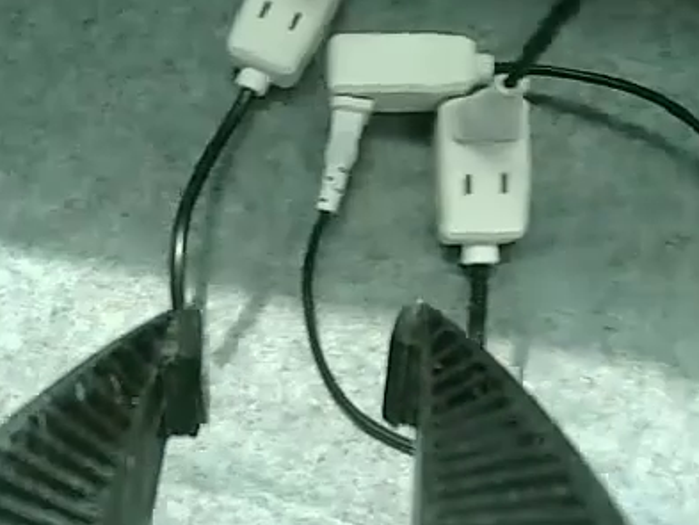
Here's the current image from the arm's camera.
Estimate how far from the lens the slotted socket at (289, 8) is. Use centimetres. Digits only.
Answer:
28.2
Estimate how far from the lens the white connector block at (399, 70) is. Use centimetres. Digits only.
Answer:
26.4
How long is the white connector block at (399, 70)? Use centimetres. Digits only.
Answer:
5.7
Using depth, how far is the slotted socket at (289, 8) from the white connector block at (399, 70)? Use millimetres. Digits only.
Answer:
47
